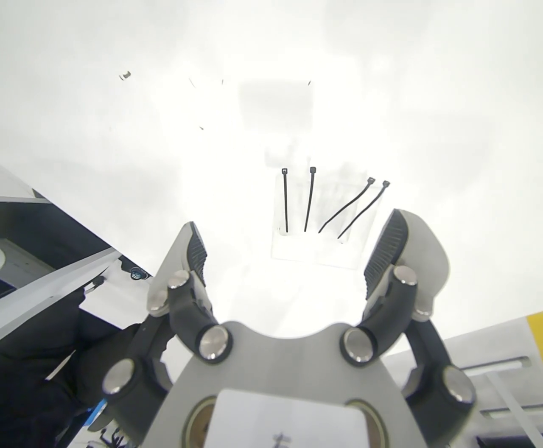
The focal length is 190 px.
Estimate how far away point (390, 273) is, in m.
0.076
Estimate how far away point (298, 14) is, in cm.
14.5
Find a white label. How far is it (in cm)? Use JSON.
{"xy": [246, 419], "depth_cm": 4.2}
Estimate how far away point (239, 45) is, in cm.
15.6
